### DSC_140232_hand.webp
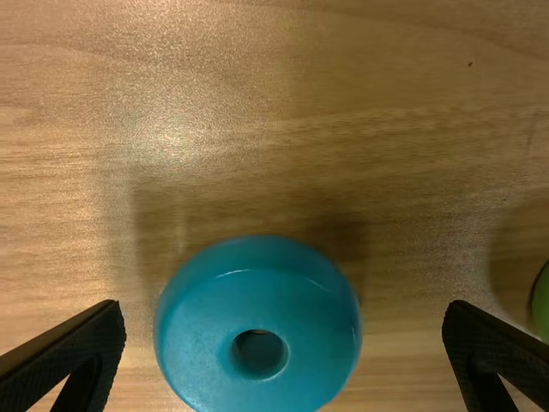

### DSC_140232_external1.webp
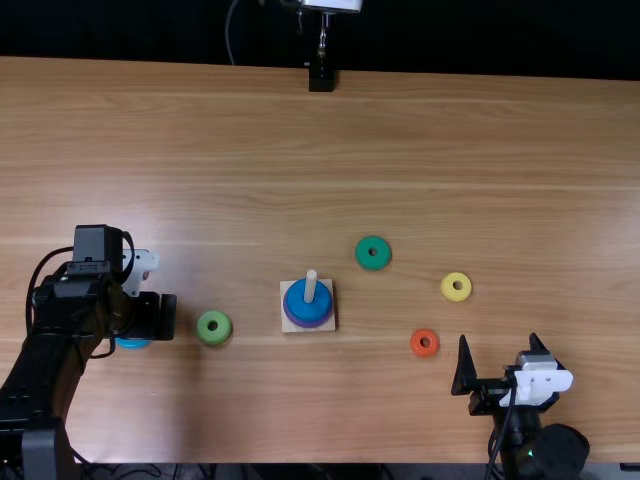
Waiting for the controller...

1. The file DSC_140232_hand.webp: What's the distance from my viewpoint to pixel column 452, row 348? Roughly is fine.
Around 3 inches.
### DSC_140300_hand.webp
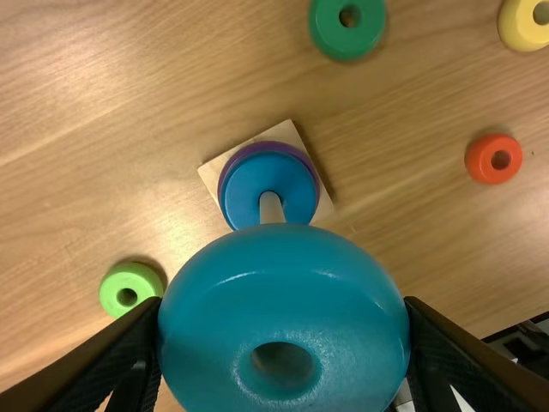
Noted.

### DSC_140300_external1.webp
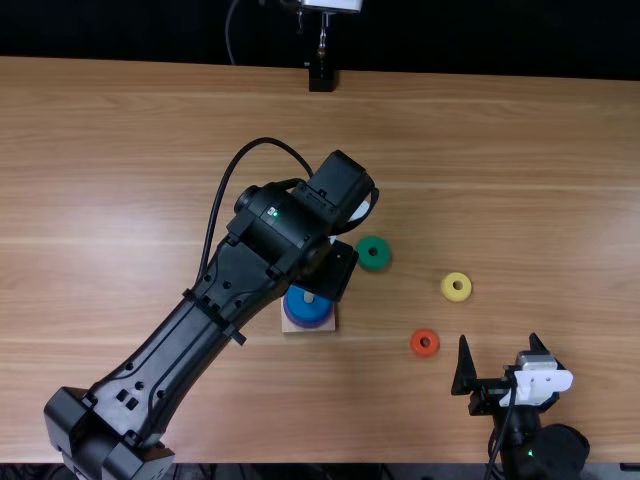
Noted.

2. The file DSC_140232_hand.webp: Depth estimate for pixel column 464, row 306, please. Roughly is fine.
Around 3 inches.
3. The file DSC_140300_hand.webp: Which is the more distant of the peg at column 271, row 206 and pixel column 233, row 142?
Pixel column 233, row 142.
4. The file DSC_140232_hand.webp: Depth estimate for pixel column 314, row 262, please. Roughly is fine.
Around 4 inches.
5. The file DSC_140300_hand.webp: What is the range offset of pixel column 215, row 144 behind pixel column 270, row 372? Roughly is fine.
Around 8 inches.
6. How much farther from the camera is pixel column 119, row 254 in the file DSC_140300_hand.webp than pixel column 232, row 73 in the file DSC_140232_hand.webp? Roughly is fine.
8 inches.
